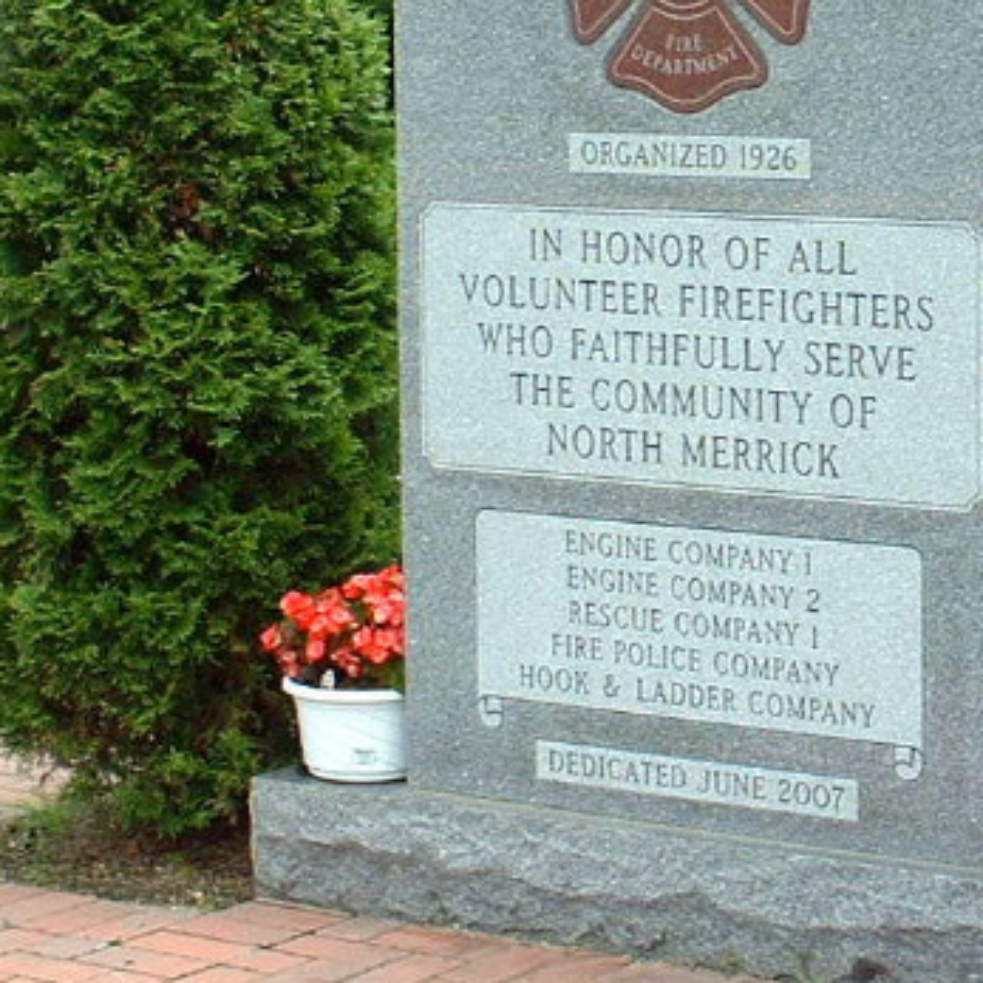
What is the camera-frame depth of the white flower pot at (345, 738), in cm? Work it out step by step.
Opposite edges: (297, 730), (405, 730)
True size across the view ≈ 22.1 cm
Size in pixels = 405 − 297 = 108 px
Focal length ≈ 2860 px
Distance from the camera = focal length × true size ÷ size in pixels = 2860 × 22.1 ÷ 108 = 585.2 cm
